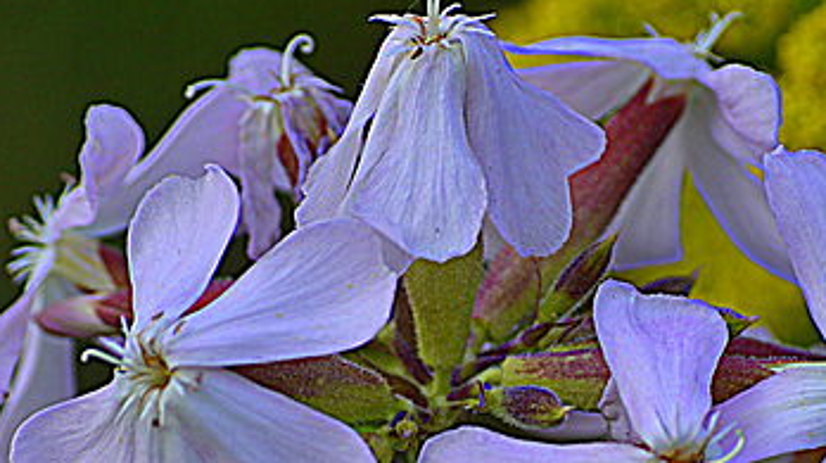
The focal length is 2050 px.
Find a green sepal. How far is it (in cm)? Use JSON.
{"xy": [331, 388], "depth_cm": 12.4}
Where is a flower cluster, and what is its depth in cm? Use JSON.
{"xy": [539, 400], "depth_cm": 12.2}
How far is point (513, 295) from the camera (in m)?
0.136
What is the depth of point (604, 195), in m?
0.143
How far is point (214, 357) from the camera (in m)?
0.120
